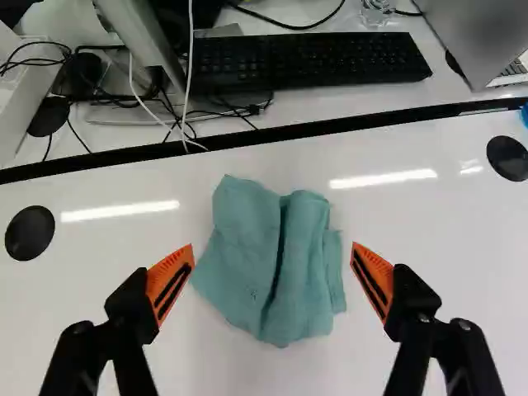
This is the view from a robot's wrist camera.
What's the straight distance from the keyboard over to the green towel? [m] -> approx. 0.355 m
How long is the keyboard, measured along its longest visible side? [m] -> approx. 0.424 m
